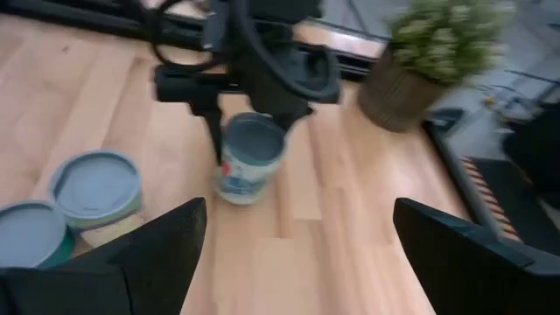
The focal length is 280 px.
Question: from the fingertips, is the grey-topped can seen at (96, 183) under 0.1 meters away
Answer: No.

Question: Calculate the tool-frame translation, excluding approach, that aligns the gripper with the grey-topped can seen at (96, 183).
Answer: 0.161 meters left, then 0.045 meters down.

